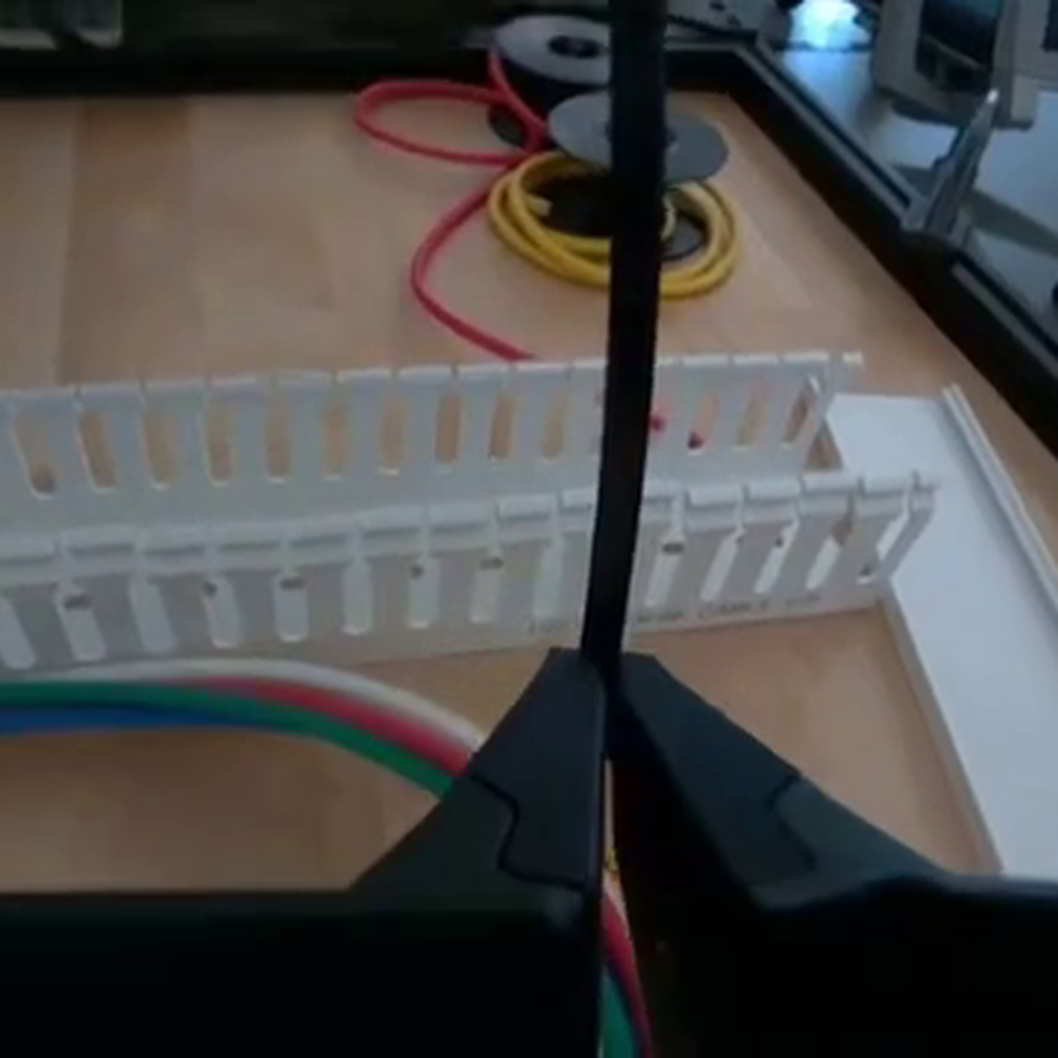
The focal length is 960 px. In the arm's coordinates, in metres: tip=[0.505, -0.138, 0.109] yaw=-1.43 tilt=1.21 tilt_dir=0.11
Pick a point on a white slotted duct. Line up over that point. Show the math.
White slotted duct: pixel (139, 504)
Where the gripper would land: (501, 1037)
Gap right in the picture ≈ -0.094 m
Gap up in the picture ≈ 0.113 m
Picture right, in the arm's axes = (cos(yaw), sin(yaw)) = (cos(-1.43), sin(-1.43)) = (0.140, -0.990)
Picture up, in the arm's axes = (-sin(yaw), cos(yaw)) = (0.990, 0.140)
Move = gap right × picture right + gap up × picture up = -0.094 × (0.140, -0.990) + 0.113 × (0.990, 0.140) = (0.099, 0.109) m
Goal = tip + move = (0.505, -0.138) + (0.099, 0.109) = (0.604, -0.029) m
Distance to move = √(0.099² + 0.109²) = 0.147 m
Lined up before moving (within 0.02 m)? 0.147 ≥ 0.02, so no
